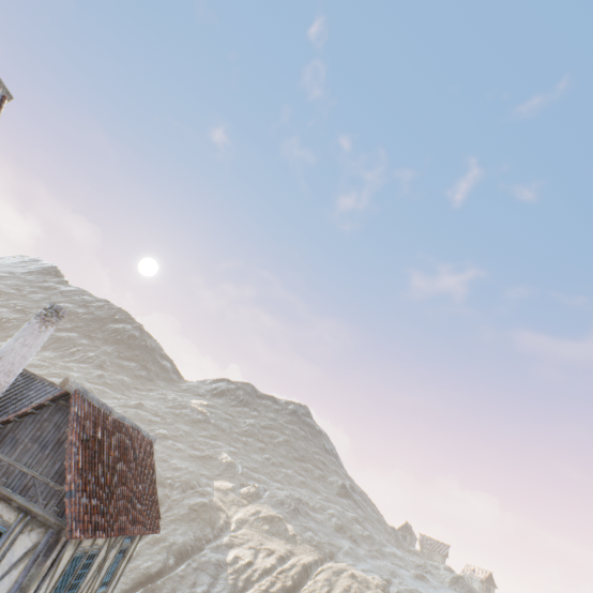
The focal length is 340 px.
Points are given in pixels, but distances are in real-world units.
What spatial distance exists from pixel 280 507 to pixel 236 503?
8.72m

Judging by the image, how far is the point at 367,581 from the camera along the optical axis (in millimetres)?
40764

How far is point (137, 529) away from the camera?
38.5 feet

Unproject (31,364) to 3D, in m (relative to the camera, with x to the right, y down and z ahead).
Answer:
(-56.54, 14.51, 69.73)

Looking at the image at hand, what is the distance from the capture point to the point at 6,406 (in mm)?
11289

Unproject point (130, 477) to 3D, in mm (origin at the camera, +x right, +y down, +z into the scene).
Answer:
(-6208, 6727, 12276)

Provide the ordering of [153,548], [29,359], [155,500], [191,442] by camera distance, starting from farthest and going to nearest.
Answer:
[191,442] → [153,548] → [155,500] → [29,359]

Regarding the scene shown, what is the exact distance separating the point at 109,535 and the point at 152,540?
3229 cm

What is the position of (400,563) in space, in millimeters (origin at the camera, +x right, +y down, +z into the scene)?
(17743, 46231, 59548)

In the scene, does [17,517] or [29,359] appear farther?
[29,359]

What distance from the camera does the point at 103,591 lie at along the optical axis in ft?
37.4

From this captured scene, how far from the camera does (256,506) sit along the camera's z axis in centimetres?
5312

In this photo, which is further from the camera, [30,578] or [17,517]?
[17,517]

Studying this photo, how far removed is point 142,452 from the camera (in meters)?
14.2

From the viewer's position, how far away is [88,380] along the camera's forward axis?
76.4 m

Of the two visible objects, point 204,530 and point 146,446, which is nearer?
point 146,446

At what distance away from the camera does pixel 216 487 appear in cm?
5383

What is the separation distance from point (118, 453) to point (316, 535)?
169ft

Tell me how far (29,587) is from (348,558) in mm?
53415

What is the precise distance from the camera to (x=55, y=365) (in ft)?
245

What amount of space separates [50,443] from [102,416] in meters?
2.01

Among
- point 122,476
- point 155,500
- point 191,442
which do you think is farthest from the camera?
point 191,442

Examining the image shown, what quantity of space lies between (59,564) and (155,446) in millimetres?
55617
